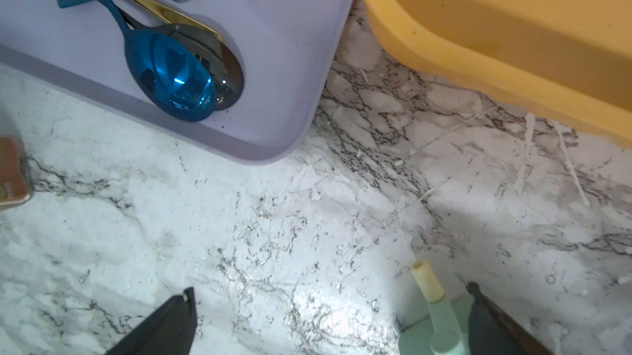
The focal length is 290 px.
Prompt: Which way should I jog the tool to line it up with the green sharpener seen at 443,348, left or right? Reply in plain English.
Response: To bring the tool in line with the green sharpener seen at 443,348, nudge it right.

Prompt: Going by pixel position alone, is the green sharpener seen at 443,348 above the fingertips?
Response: No.

